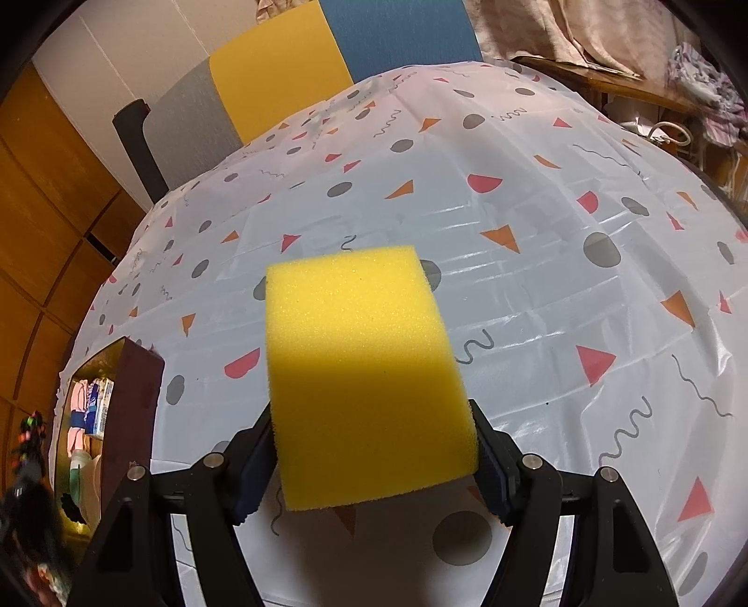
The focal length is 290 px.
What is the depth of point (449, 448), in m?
0.085
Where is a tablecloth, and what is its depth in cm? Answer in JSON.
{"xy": [561, 289], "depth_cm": 15.7}
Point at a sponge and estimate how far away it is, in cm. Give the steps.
Location: (359, 373)
Endpoints: (269, 392), (455, 359)
Apparent size = sqrt((455 - 269)**2 + (392 - 359)**2) = 189 px
Real size ~ 6.6 cm
Depth = focal length * real size / apparent size = 290 * 6.6 / 189 = 10.1 cm
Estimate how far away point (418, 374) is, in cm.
9.6
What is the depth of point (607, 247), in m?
0.153
